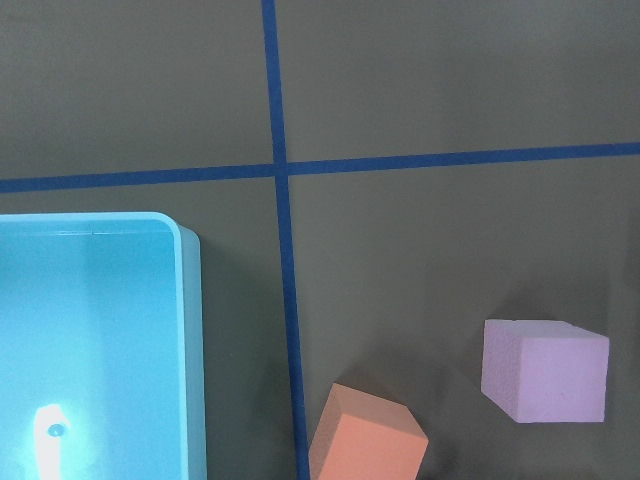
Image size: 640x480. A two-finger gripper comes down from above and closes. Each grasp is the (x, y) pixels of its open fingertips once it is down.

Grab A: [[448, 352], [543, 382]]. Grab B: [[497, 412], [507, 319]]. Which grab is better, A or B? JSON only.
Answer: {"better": "B", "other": "finger_hits_object"}

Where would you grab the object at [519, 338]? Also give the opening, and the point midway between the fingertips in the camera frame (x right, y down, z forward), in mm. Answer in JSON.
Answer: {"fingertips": [[510, 425], [517, 308]], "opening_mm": 87, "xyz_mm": [142, 92, 340]}

